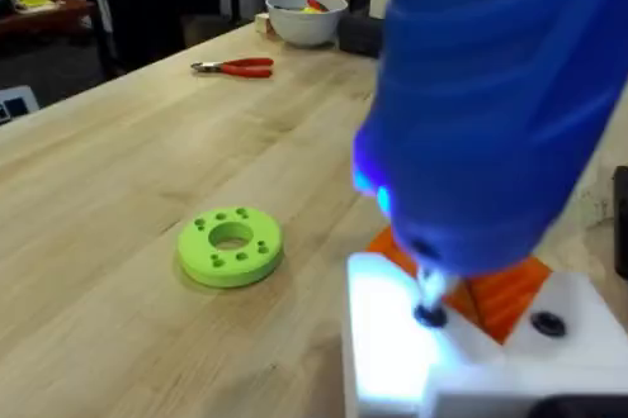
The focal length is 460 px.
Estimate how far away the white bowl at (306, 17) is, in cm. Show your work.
Real size ≈ 12.7 cm
Opposite edges: (269, 19), (339, 19)
Size in pixels = 339 - 269 = 70 px
Depth = focal length · real size / size in pixels = 460 · 12.7 / 70 = 83.5 cm
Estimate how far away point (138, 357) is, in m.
0.322
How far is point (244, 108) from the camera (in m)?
0.649
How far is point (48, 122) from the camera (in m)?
0.594
